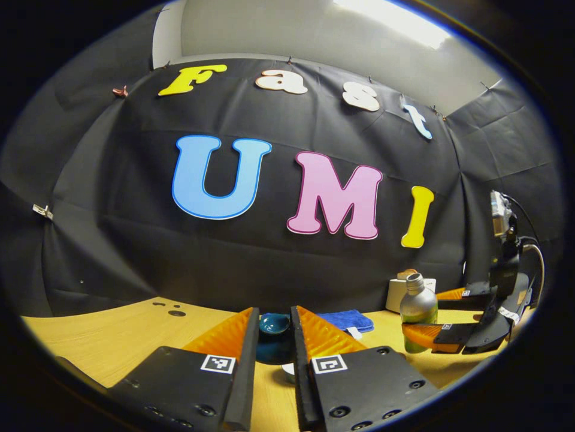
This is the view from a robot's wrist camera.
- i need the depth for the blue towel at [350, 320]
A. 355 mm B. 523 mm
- B.
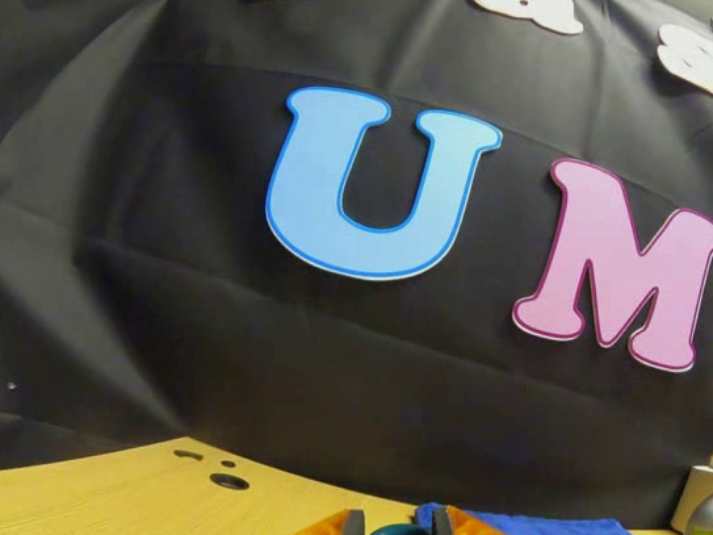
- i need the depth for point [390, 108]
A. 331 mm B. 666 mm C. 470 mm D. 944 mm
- B.
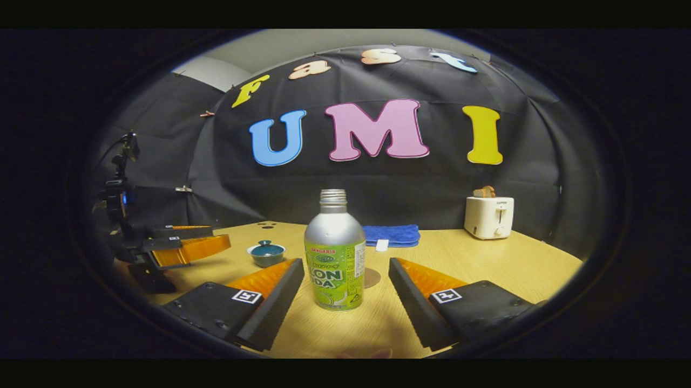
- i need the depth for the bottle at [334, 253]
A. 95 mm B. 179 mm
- B.
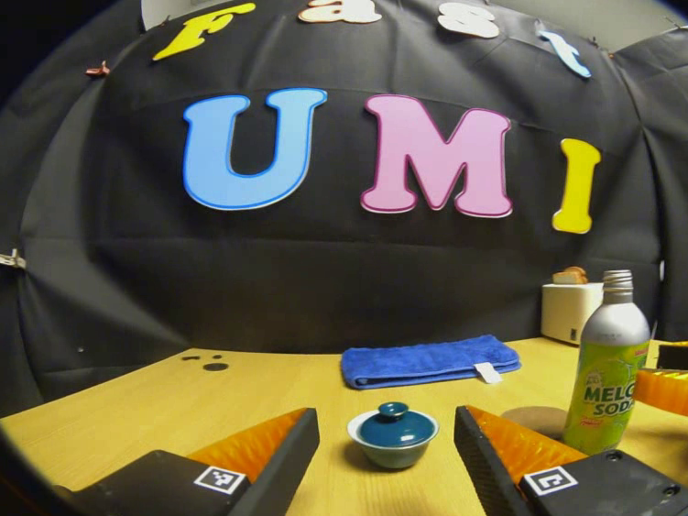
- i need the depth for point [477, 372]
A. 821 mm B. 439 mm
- B.
